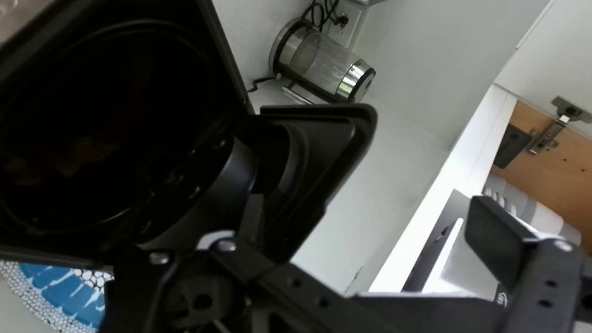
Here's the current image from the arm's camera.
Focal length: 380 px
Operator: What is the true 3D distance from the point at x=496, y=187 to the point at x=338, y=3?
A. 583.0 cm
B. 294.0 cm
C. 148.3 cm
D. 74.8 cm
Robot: D
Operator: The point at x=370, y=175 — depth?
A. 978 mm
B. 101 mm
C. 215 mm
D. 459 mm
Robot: A
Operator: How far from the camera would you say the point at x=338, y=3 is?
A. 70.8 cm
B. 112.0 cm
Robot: B
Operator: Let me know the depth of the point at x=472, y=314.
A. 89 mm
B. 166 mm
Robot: A
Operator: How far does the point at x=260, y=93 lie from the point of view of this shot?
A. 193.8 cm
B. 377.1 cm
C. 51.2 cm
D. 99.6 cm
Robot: D
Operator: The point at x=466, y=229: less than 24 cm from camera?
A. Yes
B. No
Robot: A
